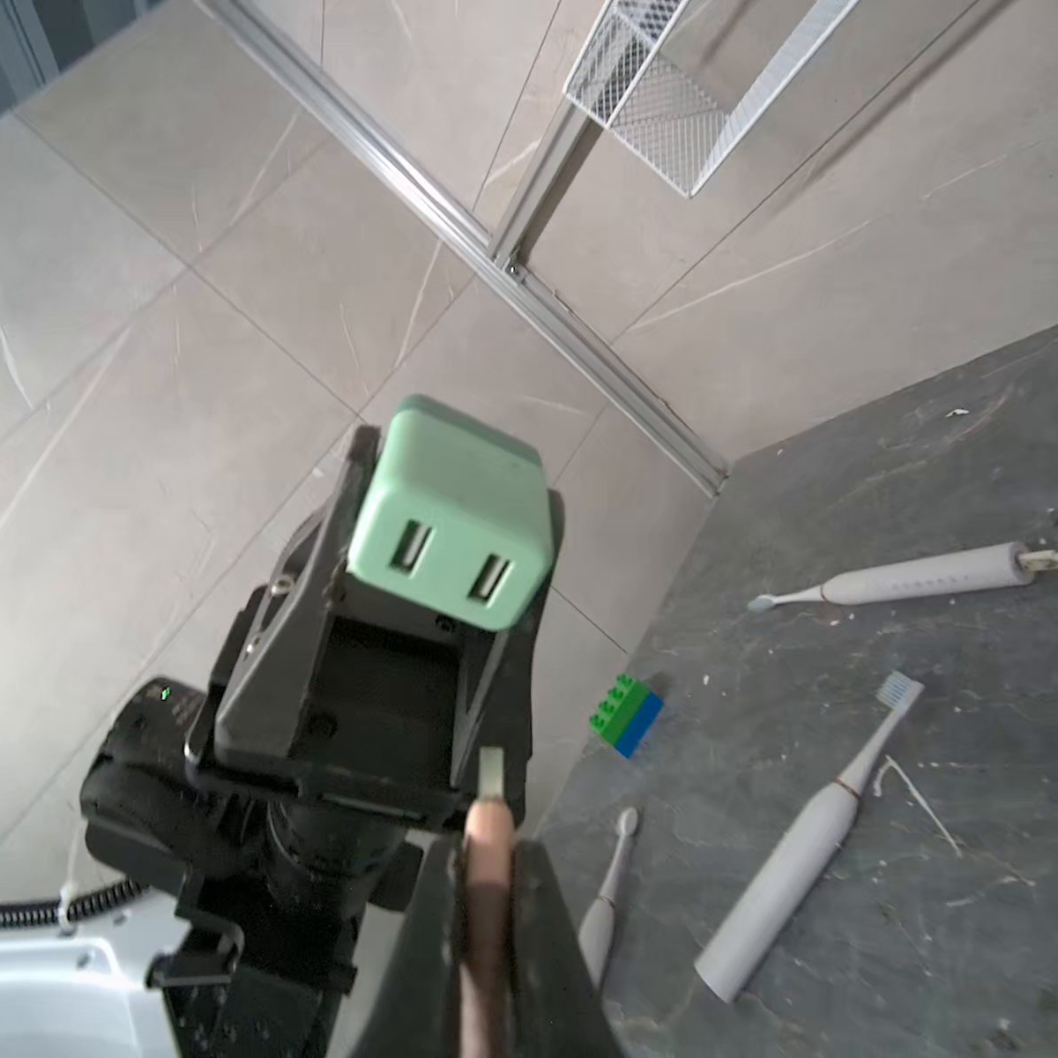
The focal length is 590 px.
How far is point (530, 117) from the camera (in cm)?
64.3
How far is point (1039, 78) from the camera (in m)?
0.396
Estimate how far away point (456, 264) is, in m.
0.825
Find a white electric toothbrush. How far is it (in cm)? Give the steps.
Pixel: (756, 920)
Endpoints: (710, 988), (916, 682)
Span in the image = √((916 - 710)² + (988 - 682)²) = 369 px
Real span ≈ 20.7 cm
Depth = focal length × real span / span in the image = 590 × 20.7 / 369 = 33.1 cm
